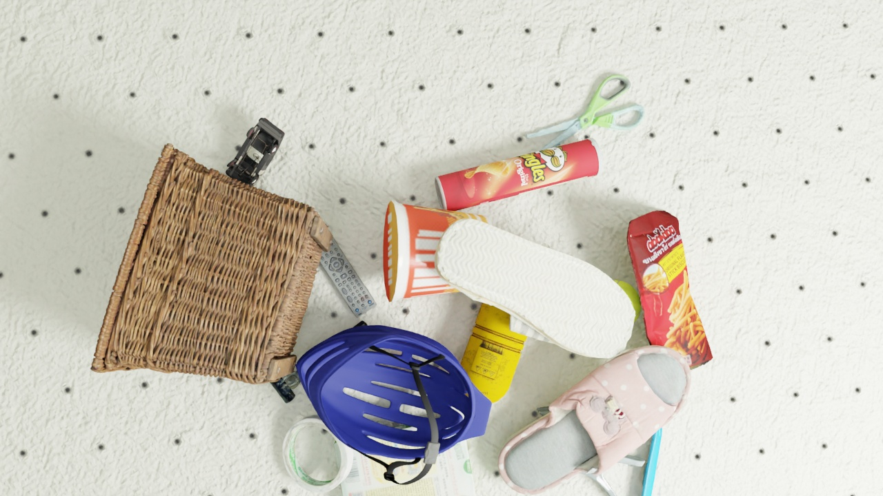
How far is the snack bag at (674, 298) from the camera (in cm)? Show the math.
Edges: (652, 211), (692, 368)
Physical size across the line of sight ≈ 21.3 cm
Size in pixels = sqrt((692 - 652)^2 + (368 - 211)^2) = 162 px
Focal length ≈ 630 px
Distance from the camera = focal length * physical size / size in pixels = 630 * 21.3 / 162 = 82.8 cm
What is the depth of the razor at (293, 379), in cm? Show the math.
Edges: (274, 389), (367, 324)
Physical size across the line of sight ≈ 14.6 cm
Size in pixels = sqrt((367 - 274)^2 + (389 - 324)^2) = 113 px
Distance from the camera = focal length * physical size / size in pixels = 630 * 14.6 / 113 = 81.4 cm
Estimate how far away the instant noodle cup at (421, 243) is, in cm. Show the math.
Edges: (384, 221), (486, 221)
Physical size across the line of sight ≈ 12.8 cm
Size in pixels = 486 - 384 = 102 px
Distance from the camera = focal length * physical size / size in pixels = 630 * 12.8 / 102 = 79.1 cm
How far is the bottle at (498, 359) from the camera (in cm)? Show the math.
Edges: (507, 313), (480, 391)
Physical size across the line of sight ≈ 10.6 cm
Size in pixels = sqrt((507 - 480)^2 + (391 - 313)^2) = 83 px
Distance from the camera = focal length * physical size / size in pixels = 630 * 10.6 / 83 = 80.5 cm
